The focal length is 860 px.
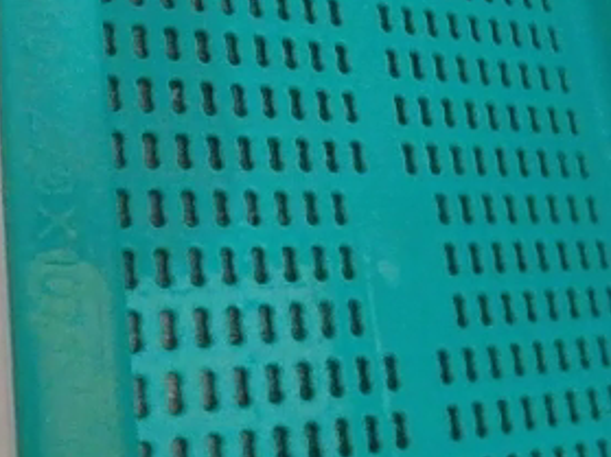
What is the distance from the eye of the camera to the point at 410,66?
0.872ft

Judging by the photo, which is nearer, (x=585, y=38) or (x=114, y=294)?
(x=114, y=294)

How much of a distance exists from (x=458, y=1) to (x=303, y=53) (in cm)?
6.7

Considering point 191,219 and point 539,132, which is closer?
point 191,219

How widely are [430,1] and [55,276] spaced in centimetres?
21.2

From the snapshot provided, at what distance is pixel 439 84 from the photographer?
27.0 cm

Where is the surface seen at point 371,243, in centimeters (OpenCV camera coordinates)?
(1.8, 0.4, 24.3)

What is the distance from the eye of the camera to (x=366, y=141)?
0.251m

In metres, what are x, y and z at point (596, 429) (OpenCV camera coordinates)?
(0.085, 0.059, 0.269)

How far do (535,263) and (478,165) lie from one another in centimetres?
3.5

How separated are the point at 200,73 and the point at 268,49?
24mm

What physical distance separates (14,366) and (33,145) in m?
0.025

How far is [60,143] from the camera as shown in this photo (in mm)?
95

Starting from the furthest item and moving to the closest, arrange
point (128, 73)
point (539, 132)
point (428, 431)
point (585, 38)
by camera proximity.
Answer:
point (585, 38), point (539, 132), point (428, 431), point (128, 73)

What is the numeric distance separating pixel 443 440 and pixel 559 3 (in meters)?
0.162

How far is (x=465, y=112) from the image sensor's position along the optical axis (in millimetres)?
273

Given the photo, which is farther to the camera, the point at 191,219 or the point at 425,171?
the point at 425,171

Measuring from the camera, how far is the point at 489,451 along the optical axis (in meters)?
0.246

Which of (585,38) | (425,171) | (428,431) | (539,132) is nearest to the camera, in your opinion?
(428,431)

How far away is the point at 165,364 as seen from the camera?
20.3 centimetres

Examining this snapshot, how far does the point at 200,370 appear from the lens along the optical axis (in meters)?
0.208

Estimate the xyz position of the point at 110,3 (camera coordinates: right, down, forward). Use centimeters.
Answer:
(-5.1, -5.9, 21.7)

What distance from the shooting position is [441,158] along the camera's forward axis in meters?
0.264
